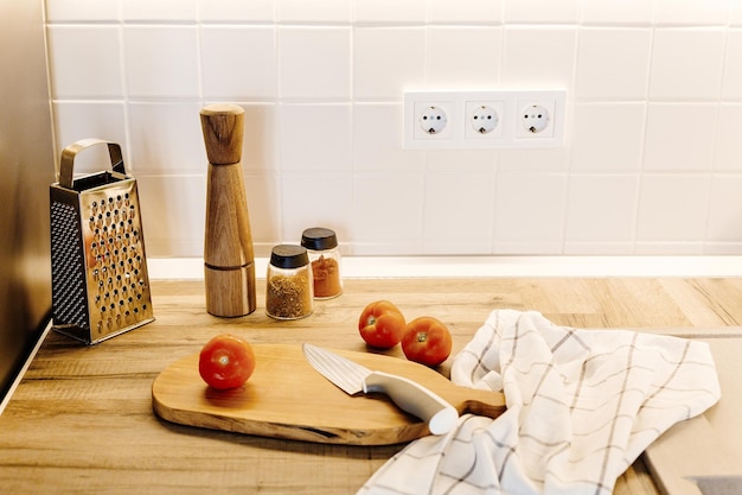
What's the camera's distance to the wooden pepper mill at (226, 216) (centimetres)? About 183.9 cm.
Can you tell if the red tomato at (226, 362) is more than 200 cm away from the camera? No
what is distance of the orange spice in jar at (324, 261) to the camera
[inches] Looks like 75.3 in.
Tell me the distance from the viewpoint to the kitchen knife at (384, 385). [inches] Around 63.9 in.
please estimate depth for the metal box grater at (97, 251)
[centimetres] Maybe 175.7 cm.
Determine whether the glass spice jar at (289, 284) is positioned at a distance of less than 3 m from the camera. Yes
